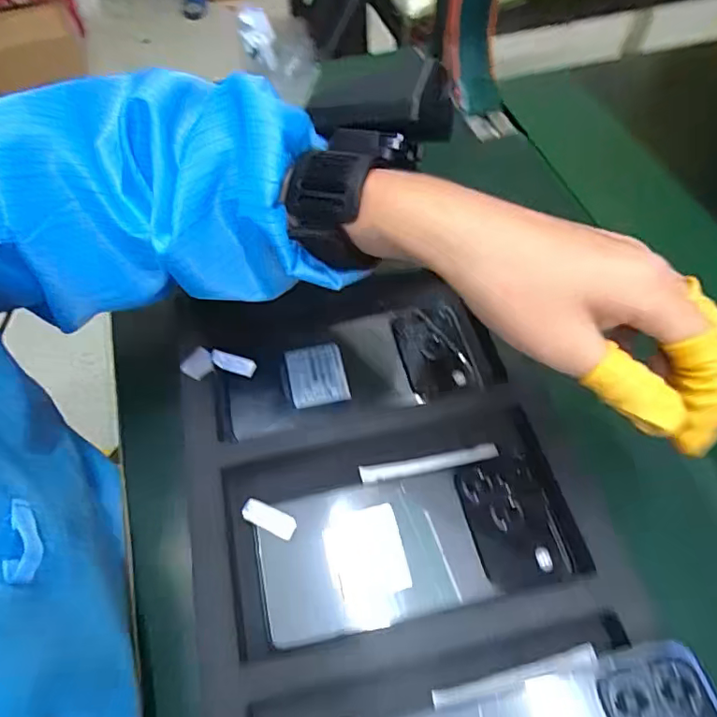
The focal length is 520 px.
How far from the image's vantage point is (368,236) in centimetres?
22.4

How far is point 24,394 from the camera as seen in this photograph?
9.34 inches

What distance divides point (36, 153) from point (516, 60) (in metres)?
0.624

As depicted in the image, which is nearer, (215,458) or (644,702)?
(644,702)

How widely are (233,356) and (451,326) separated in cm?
14.8

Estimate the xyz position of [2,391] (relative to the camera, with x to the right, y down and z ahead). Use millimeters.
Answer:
(-151, 14, 217)

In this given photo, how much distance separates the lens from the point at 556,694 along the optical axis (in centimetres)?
23.1

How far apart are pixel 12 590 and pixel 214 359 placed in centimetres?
18.4

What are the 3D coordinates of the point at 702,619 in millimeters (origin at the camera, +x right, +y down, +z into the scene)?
(183, 139, 278)

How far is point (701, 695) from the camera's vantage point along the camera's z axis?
0.223 meters

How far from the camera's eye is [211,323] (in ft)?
1.255

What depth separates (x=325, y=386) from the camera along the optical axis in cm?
33.3

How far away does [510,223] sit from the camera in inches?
8.13

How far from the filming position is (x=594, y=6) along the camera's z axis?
65.3cm

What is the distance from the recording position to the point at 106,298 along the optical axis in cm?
26.4

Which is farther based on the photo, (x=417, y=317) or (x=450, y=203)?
(x=417, y=317)

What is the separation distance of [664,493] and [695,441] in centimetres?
9.7

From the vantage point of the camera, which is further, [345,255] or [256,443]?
[256,443]

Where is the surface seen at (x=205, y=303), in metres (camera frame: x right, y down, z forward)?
(-0.113, -0.040, 0.382)

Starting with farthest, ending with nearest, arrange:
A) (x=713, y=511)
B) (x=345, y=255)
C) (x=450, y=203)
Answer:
(x=713, y=511)
(x=345, y=255)
(x=450, y=203)

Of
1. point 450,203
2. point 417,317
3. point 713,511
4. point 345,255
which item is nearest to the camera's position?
point 450,203

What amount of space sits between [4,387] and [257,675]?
17.4 cm

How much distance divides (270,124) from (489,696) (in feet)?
0.882
